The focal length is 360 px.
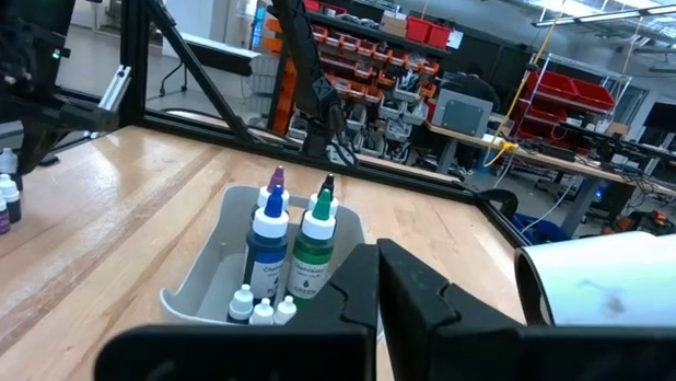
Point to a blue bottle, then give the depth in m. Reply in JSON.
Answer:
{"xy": [268, 246], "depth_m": 0.283}

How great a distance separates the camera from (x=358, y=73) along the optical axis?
86.72 inches

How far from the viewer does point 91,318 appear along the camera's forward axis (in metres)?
0.27

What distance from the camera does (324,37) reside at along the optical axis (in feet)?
7.00

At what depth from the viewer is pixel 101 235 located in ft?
1.21

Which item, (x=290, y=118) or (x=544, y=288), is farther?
(x=290, y=118)

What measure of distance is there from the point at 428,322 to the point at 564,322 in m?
0.26

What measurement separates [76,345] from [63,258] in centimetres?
10.8

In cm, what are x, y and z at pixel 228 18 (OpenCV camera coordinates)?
(-128.0, -200.7, 415.9)

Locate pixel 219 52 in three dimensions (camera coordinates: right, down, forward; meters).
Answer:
(-1.154, -1.346, 3.478)

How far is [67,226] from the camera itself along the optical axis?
367 millimetres

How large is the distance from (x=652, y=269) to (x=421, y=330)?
0.925 ft

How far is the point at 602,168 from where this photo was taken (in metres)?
2.60

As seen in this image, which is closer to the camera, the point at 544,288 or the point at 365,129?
the point at 544,288

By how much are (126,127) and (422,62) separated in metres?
1.85

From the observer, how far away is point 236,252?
37.7cm

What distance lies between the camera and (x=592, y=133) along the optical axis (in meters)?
3.39

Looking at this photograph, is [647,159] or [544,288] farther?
[647,159]
